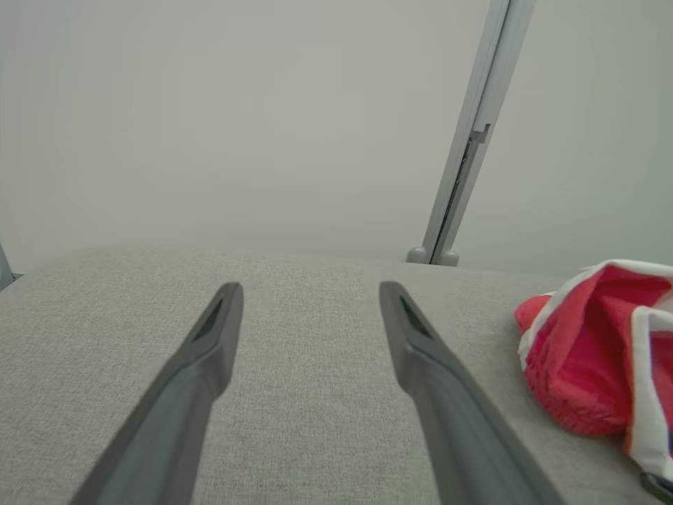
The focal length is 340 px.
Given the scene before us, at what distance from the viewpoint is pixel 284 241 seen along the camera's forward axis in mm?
749

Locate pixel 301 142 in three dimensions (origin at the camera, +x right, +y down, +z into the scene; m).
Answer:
(-0.066, -0.206, 0.652)

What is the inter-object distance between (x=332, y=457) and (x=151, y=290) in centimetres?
22.5

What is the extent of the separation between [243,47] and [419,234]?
1.588 feet

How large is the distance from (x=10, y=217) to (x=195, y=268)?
660 mm

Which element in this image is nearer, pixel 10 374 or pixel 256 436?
pixel 256 436

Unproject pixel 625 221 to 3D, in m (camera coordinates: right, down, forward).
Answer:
(0.612, -0.064, 0.749)

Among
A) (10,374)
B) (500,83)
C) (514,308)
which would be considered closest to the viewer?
(10,374)

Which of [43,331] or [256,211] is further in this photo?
[256,211]

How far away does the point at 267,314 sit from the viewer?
0.962 ft

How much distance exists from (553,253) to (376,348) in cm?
68.8

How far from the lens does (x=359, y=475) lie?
18.0 centimetres

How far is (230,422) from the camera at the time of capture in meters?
0.198

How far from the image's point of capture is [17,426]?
7.11 inches

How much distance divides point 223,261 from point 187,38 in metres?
0.427

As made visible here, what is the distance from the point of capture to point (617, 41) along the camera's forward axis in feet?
1.943

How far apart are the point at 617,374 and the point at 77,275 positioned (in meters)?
0.446

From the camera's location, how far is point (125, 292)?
1.001 ft

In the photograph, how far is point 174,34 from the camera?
1.839 feet

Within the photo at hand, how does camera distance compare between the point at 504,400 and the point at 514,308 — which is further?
the point at 514,308

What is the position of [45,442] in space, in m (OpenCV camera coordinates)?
(-0.163, 0.107, 0.175)

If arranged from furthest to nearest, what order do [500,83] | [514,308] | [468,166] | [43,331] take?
[468,166] > [500,83] > [514,308] > [43,331]

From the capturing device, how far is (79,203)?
68.8 centimetres
